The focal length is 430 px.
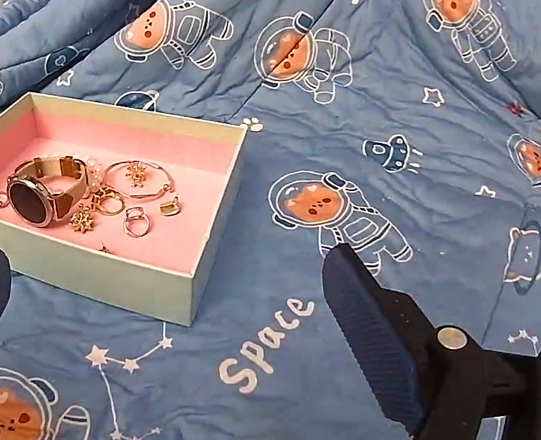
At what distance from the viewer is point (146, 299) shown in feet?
0.773

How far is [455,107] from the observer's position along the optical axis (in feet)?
1.412

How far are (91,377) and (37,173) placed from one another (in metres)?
0.176

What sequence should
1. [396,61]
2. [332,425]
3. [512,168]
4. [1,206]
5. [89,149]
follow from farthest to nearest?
[396,61] > [512,168] > [89,149] > [1,206] > [332,425]

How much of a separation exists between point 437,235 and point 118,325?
0.783 feet

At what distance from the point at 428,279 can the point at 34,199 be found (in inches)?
11.00

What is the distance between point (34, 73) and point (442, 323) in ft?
1.364

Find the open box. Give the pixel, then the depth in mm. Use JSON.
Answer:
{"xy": [96, 266], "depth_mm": 224}

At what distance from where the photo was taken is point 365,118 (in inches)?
16.64

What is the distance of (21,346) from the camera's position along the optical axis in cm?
21.3

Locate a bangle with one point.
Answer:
(148,185)

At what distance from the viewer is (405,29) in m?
0.422

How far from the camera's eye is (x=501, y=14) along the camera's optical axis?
1.288ft

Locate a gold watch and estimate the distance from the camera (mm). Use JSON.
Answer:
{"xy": [39, 199], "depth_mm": 262}

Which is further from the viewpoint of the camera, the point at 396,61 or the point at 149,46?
the point at 396,61

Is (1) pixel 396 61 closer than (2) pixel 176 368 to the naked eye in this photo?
No

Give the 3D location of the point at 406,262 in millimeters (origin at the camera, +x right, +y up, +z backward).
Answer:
(98, -33, -302)

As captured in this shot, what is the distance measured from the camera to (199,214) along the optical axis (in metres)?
0.319

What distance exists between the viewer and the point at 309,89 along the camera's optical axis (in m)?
0.425

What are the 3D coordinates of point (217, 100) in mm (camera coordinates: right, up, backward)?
(-52, 118, -416)
